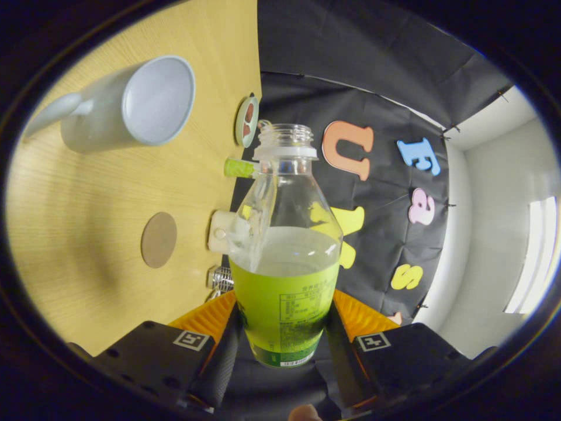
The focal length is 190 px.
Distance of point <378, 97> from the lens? 0.825 m
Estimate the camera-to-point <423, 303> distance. 0.951 m
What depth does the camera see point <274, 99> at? 0.787 m
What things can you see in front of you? I can see a bottle with a green label, a pale mug, a round brown coaster, a small plate and colourful letters on a dark cloth.
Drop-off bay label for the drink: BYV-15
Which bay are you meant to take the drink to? Bay BYV-15
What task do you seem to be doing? I seem to be holding an open bottle near a mug, perhaps to pour a drink or to place the bottle on the table.
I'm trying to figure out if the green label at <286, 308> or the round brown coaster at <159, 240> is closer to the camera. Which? the green label
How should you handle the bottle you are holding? Grip it firmly but gently and keep it upright, because it has no cap on and could spill.
